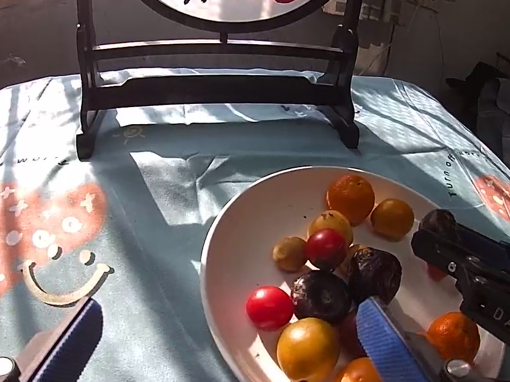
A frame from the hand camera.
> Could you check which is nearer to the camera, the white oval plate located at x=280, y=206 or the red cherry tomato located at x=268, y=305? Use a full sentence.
Depth-wise, of the white oval plate located at x=280, y=206 and the red cherry tomato located at x=268, y=305, the nearer is the red cherry tomato.
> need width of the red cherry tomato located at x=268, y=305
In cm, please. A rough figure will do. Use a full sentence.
A gripper closing on the red cherry tomato located at x=268, y=305 needs an opening of about 3 cm.
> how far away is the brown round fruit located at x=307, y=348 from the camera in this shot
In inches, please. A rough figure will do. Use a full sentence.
The camera is separated from the brown round fruit located at x=307, y=348 by 7 in.
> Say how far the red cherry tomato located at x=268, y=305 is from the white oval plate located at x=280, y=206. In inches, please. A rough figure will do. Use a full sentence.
The segment joining the red cherry tomato located at x=268, y=305 and the white oval plate located at x=280, y=206 has a length of 4 in.
